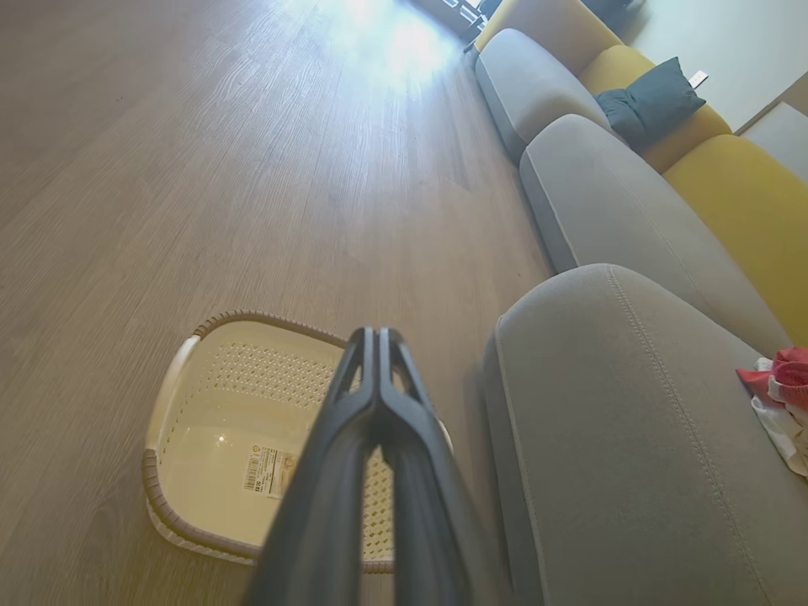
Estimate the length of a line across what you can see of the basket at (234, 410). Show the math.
Real size: about 22.5 cm
Edges: (181, 545), (272, 316)
Apparent size = sqrt((272 - 181)^2 + (545 - 316)^2) = 246 px
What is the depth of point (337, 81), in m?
1.34
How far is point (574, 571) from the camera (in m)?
0.45
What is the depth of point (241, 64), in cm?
107.3
